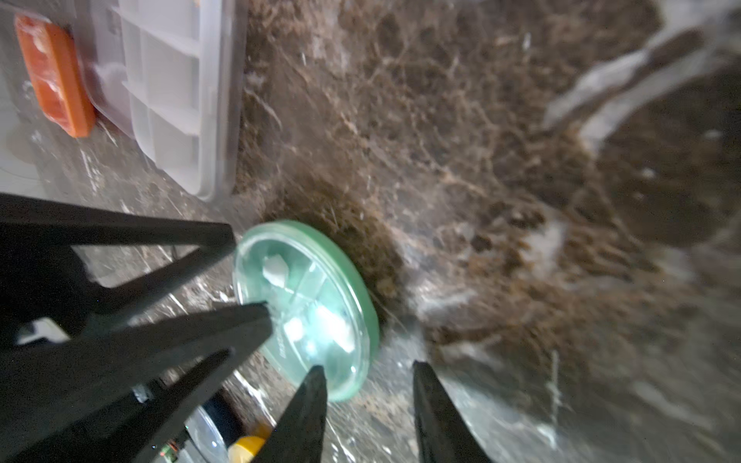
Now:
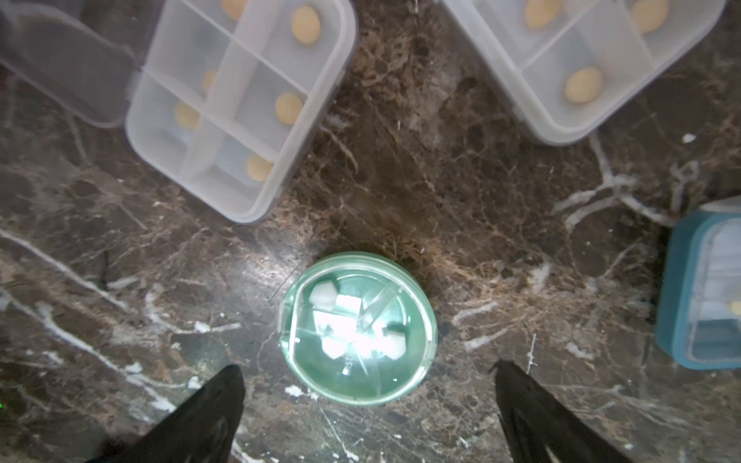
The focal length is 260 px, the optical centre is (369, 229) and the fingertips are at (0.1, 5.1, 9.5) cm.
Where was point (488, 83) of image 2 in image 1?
out of view
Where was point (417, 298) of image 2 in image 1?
[330, 276]
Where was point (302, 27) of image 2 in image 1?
out of view
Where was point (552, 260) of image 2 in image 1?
[563, 216]
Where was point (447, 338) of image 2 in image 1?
[416, 337]
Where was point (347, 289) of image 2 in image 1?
[294, 265]
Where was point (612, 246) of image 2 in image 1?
[725, 171]
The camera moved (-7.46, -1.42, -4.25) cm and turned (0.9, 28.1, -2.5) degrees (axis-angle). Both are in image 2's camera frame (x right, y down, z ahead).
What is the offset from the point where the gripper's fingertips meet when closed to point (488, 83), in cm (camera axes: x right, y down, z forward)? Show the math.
In image 1: out of view, so can't triangulate
Depth ≈ 10.7 cm
Right of the camera ≈ 4.9 cm
Down from the camera ≈ -5.6 cm
From the fingertips = (right, down, depth) - fingertips = (4.9, -5.6, 10.7) - (0.1, 5.1, 9.5) = (4.8, -10.7, 1.2) cm
Between the fingers? no
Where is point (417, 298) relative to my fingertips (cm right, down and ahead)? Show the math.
In image 1: (330, 276)
Lens distortion: small
Without the rotation = (330, 276) rotated by (-0.9, -28.1, 2.5) degrees = (172, 286)
Shift in x = 172 - 417 = -245 px
Pixels from centre = 172 - 369 = -197 px
Depth = (focal length × move right - pixels from centre × move ahead) / shift = (260 × (-7.46) - (-197) × (-4.25)) / (-245) = (-1939.6 - 837.25) / (-245) = -2776.85 / (-245) = 11.3 cm
Right of the camera ≈ 2.1 cm
Down from the camera ≈ 2.8 cm
From the fingertips = (right, down, depth) - fingertips = (2.1, 2.8, 11.3) - (0.1, 5.1, 9.5) = (2.0, -2.3, 1.8) cm
Between the fingers? no
